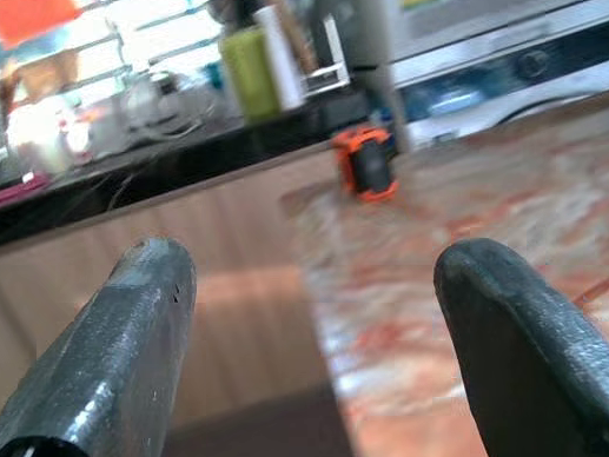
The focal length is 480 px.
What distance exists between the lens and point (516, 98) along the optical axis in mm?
946

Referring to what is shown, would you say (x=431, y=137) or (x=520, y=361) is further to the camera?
(x=431, y=137)

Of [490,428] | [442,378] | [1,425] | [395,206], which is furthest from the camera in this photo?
[395,206]

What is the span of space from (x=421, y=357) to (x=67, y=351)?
31.1 cm

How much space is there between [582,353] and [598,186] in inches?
21.15

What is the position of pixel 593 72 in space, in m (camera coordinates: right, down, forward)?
(0.550, -0.298, 0.938)

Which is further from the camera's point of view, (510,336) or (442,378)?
(442,378)

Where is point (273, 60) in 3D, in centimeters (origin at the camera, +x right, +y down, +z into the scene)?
(-7.0, -38.0, 109.1)

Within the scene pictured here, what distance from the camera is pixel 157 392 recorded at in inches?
2.82

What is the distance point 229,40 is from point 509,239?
0.885 meters

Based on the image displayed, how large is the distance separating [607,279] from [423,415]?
0.194m

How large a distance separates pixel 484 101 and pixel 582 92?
0.195m

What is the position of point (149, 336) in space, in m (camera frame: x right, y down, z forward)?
(-0.022, 0.015, 0.067)

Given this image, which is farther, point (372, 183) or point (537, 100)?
point (537, 100)

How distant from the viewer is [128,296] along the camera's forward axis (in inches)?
2.84

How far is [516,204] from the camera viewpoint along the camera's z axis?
539mm

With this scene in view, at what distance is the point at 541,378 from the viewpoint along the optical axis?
0.066 metres

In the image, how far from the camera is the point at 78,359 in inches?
2.35

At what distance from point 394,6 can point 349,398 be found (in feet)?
2.649

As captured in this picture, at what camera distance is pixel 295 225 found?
0.713m

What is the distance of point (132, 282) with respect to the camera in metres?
0.076

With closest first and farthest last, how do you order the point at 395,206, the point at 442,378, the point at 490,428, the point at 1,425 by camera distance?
the point at 1,425 < the point at 490,428 < the point at 442,378 < the point at 395,206

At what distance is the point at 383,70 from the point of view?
975mm
